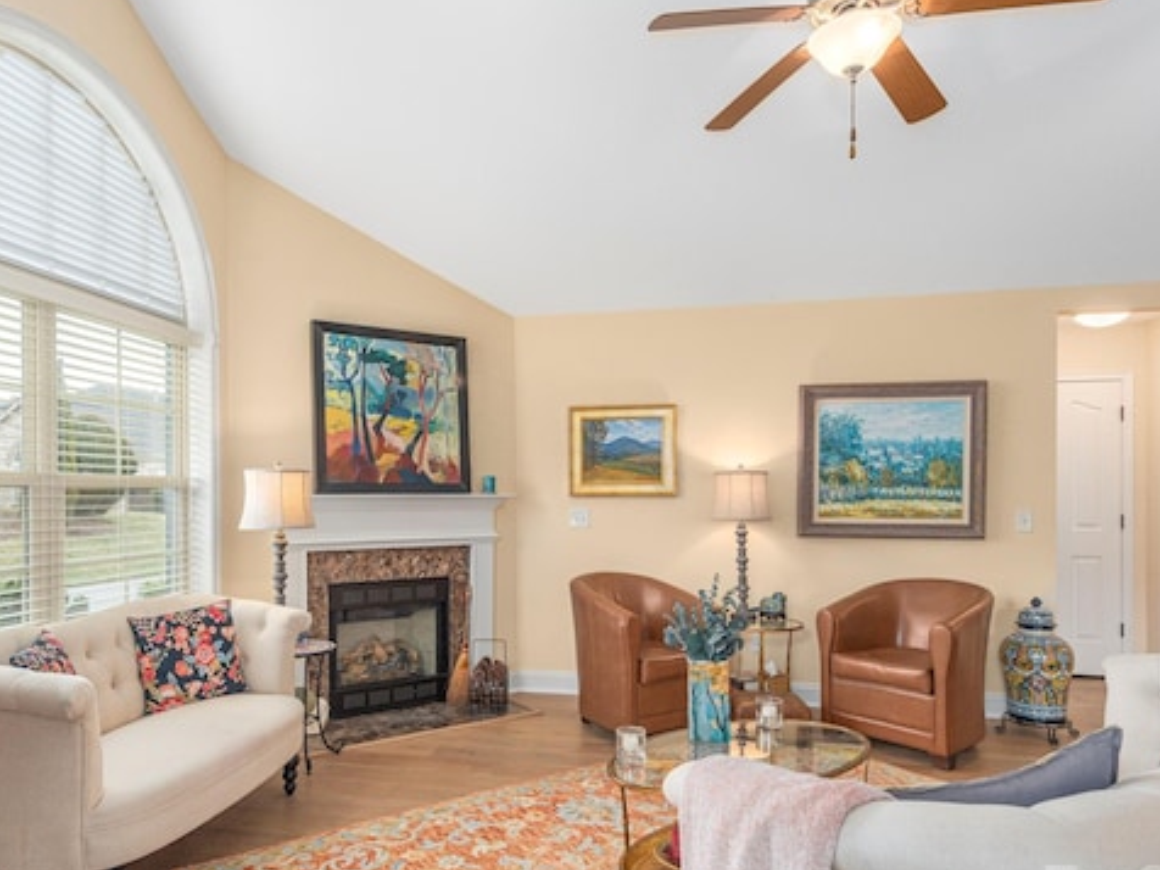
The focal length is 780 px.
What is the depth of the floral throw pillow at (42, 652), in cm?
267.8
